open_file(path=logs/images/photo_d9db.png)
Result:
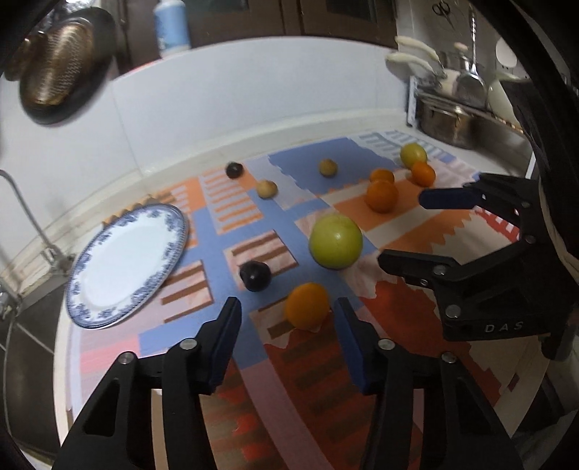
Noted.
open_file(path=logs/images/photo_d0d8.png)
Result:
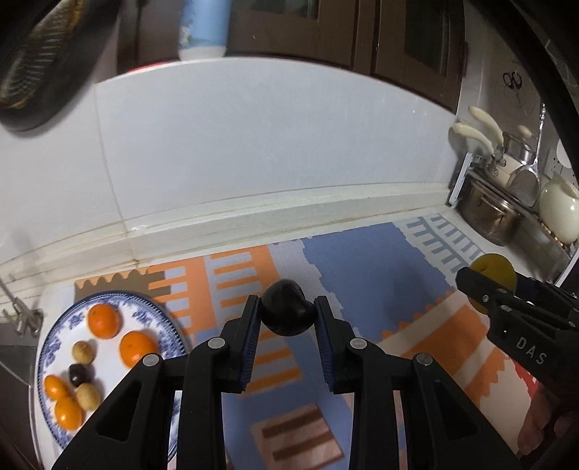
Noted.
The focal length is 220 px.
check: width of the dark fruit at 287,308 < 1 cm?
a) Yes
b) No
b) No
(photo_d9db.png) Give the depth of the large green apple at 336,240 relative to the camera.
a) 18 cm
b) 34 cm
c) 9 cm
a) 18 cm
